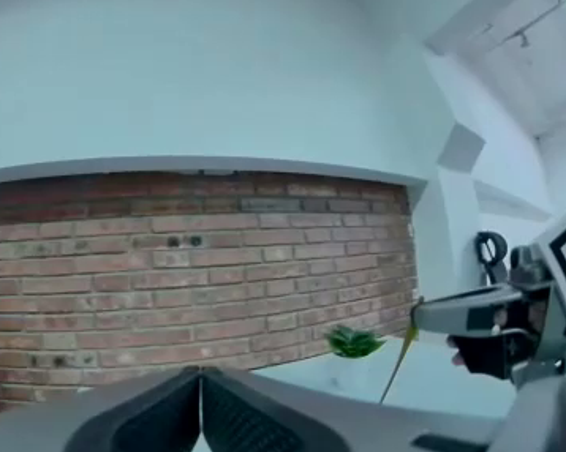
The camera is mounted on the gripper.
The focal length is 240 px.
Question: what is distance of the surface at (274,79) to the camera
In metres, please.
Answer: 0.815 m

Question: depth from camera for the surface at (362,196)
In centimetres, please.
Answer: 108.2 cm

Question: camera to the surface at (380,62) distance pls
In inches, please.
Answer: 47.3 in

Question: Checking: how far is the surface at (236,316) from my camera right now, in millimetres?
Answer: 712 mm

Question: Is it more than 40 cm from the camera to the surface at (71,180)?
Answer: yes

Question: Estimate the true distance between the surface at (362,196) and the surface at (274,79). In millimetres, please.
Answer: 590 mm

